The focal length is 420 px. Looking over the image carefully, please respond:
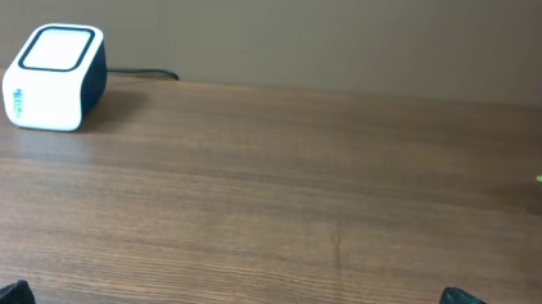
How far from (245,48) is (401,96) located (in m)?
0.236

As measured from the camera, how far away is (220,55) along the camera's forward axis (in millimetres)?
588

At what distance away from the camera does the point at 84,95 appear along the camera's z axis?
449 millimetres

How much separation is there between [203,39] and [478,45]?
0.371 meters

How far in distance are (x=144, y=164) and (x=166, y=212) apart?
0.262 ft

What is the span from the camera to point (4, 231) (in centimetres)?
31.7

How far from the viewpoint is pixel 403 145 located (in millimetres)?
500

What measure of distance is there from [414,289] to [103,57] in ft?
1.389

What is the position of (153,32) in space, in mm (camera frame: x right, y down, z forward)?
(-165, -167, 569)

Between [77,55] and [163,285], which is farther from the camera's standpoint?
[77,55]

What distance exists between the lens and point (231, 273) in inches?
12.12

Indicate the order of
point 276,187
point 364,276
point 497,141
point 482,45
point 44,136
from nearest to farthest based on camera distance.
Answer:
point 364,276 → point 276,187 → point 44,136 → point 497,141 → point 482,45

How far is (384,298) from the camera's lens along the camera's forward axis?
11.99 inches

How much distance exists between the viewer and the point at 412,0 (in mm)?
548

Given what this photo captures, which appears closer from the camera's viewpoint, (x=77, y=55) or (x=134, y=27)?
(x=77, y=55)

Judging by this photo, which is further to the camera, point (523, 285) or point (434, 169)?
point (434, 169)

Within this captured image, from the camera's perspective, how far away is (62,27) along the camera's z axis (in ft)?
1.619

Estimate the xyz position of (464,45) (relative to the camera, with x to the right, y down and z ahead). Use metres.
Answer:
(0.257, -0.143, 0.581)

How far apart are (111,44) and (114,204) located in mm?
312

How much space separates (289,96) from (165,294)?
36.7cm

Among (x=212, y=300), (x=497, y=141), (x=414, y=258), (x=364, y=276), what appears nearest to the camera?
(x=212, y=300)

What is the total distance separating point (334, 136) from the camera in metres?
0.503

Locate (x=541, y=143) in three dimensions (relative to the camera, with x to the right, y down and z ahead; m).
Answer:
(0.330, -0.011, 0.538)
